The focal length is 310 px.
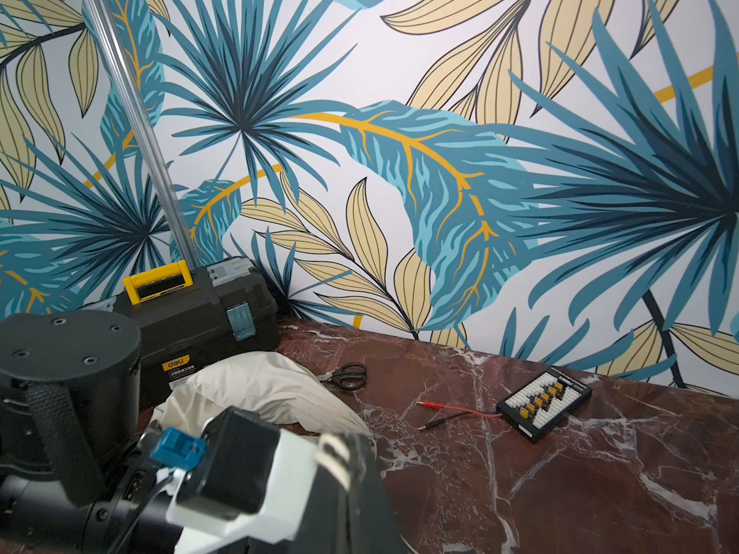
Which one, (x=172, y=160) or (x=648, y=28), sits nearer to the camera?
(x=648, y=28)

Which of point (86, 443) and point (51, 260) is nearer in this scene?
point (86, 443)

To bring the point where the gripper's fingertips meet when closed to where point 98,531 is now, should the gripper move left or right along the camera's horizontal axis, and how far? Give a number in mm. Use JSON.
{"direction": "left", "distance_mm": 137}

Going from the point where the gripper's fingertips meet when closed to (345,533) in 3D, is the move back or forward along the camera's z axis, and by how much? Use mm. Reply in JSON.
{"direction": "back", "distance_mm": 29}

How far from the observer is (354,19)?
514 millimetres

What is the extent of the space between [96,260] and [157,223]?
0.18 m

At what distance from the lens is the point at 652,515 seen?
0.40 m

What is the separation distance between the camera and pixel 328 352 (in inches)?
28.09

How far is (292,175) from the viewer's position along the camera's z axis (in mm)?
679

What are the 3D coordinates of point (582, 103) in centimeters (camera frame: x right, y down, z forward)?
(30.1, -23.1, 46.6)

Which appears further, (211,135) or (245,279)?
(211,135)

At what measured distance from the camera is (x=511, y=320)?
63.8 centimetres

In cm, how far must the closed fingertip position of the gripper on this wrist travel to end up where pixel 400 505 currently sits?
41.4

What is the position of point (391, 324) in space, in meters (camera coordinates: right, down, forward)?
(0.049, 0.104, 0.744)

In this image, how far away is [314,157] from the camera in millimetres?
643

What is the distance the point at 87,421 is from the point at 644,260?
68.3 centimetres

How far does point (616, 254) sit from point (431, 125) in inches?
14.06

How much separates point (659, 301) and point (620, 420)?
0.19 metres

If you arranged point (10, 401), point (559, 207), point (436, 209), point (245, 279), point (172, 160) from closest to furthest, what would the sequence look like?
point (10, 401) → point (559, 207) → point (436, 209) → point (245, 279) → point (172, 160)

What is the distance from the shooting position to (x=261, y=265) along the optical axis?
824 millimetres

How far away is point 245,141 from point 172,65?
229mm

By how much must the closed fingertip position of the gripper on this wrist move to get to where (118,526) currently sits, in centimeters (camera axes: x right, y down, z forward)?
(-12.7, 7.5, 6.1)

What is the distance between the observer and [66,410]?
0.13m

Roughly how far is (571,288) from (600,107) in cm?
26.7

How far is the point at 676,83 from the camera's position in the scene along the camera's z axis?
42.7cm

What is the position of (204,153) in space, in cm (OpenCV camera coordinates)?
(-41.1, -28.5, 73.6)

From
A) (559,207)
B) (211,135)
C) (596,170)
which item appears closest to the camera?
(596,170)
